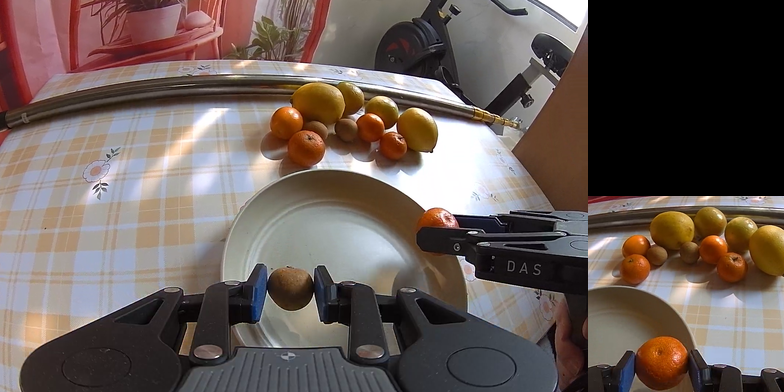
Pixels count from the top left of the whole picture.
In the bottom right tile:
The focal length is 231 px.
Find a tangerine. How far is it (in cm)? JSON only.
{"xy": [662, 362], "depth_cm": 12.6}
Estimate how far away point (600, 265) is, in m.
0.334
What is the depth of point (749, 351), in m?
0.202
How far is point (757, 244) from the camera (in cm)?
24.2
